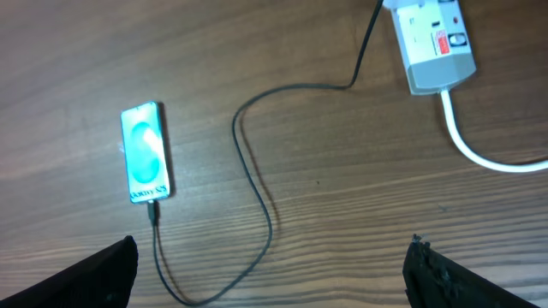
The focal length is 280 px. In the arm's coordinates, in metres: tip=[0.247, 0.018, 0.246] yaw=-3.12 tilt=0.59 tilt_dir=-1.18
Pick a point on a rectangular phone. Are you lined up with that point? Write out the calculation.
Rectangular phone: at (141, 120)
Spot straight below the gripper: (321, 206)
Gap right in the picture ≈ -0.265 m
Gap up in the picture ≈ 0.122 m
Picture right, in the arm's axes = (cos(yaw), sin(yaw)) = (cos(-3.12), sin(-3.12)) = (-1.000, -0.022)
Picture up, in the arm's axes = (-sin(yaw), cos(yaw)) = (0.022, -1.000)
Move = gap right * picture right + gap up * picture up = -0.265 * (-1.000, -0.022) + 0.122 * (0.022, -1.000) = (0.268, -0.116) m
Target = tip + move = (0.247, 0.018) + (0.268, -0.116) = (0.515, -0.098) m
Length of the move = sqrt(0.268^2 + (-0.116)^2) = 0.292 m
Lined up (within 0.02 m)? 0.292 >= 0.02, so no
